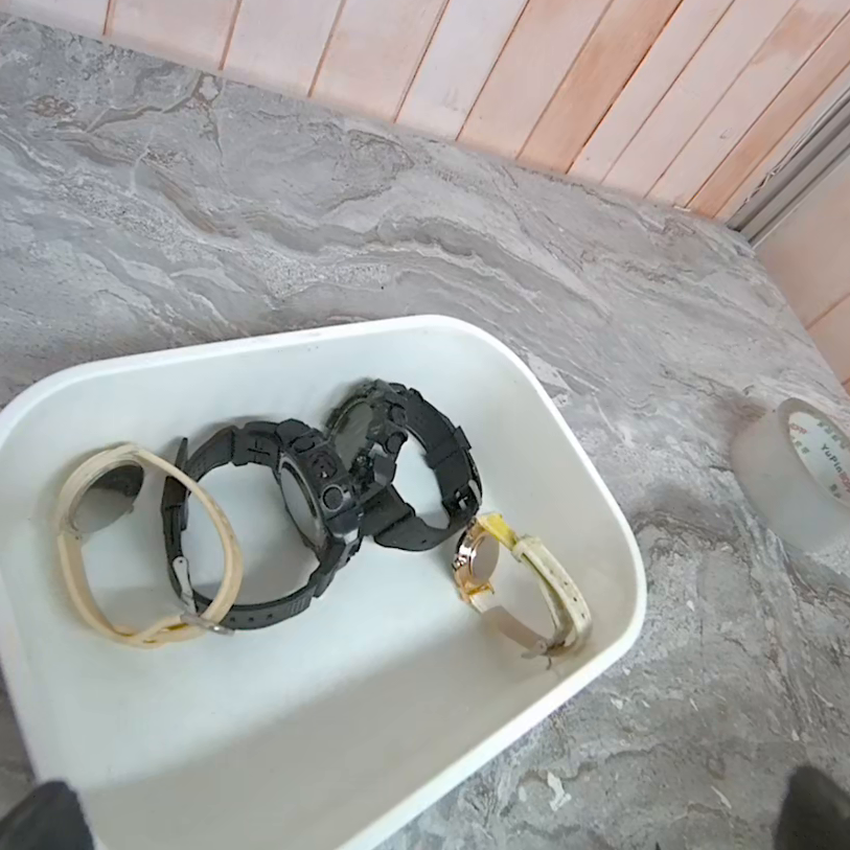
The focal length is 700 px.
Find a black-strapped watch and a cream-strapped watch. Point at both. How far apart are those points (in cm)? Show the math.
Black-strapped watch: pixel (383, 411), depth: about 29.8 cm
Cream-strapped watch: pixel (487, 533), depth: about 32.4 cm
Difference across the image: about 7.0 cm
Depth difference = 32.4 - 29.8 = 2.6 cm
Total distance = sqrt(difference across the image^2 + depth difference^2) = sqrt(7.0^2 + 2.6^2) = 7.5 cm
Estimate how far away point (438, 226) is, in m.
0.493
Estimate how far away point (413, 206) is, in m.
0.489
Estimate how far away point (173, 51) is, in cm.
45.9
